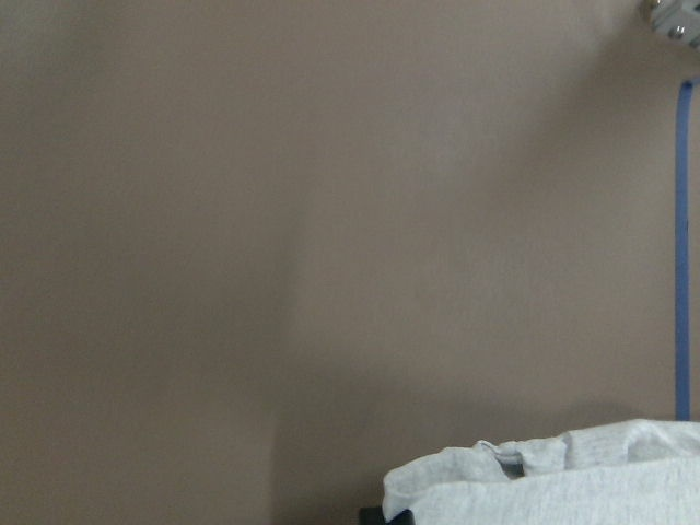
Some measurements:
**Point (x=673, y=26) closer than point (x=626, y=405)? Return a boolean.**
False

**Point (x=626, y=405) and point (x=336, y=72): distance in inches?**
9.0 inches

**From where the camera sits, does point (x=388, y=171) lie nearer than point (x=142, y=375)? Return a boolean.**
False

**Order point (x=336, y=72) and point (x=129, y=124) by distance to the camera: which is closest?**
Point (x=129, y=124)

